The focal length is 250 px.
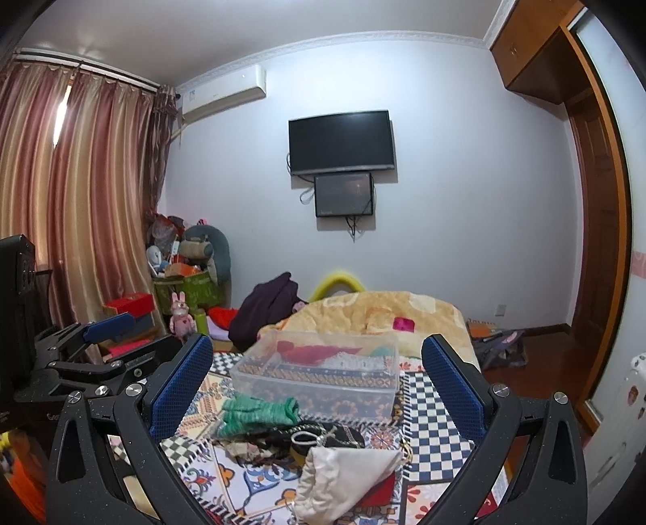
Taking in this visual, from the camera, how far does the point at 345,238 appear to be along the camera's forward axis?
1.748 metres

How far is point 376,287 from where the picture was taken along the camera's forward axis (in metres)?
1.754

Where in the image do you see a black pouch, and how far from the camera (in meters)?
(323, 435), 0.221 meters

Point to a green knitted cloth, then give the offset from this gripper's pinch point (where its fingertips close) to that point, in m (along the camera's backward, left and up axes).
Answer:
(260, 411), offset (-0.149, 0.072, -0.149)

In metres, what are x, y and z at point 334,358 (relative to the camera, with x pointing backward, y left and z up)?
(-0.473, -0.037, -0.180)

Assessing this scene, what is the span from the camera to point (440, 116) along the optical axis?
4.556 feet

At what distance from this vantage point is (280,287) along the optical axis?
1.208m

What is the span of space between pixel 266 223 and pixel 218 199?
1.670 feet

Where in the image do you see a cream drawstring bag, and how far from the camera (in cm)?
(343, 480), 17.7 cm

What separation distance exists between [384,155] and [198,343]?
1.685m

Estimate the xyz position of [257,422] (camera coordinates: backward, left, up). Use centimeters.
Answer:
(-26.4, 7.3, -19.4)

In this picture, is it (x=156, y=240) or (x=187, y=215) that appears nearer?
(x=156, y=240)

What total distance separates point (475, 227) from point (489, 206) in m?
0.196

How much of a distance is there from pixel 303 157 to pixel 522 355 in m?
2.060

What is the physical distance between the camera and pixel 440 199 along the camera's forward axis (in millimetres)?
1521

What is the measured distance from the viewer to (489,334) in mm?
1273

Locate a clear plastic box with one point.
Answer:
[318, 375]

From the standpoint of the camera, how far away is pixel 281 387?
1.100 ft

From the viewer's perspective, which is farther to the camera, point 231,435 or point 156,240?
point 156,240

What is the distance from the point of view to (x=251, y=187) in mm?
1847

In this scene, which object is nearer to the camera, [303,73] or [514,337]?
[514,337]

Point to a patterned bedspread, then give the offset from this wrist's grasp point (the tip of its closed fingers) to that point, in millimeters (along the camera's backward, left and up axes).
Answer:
(432, 420), offset (-165, -174, -193)
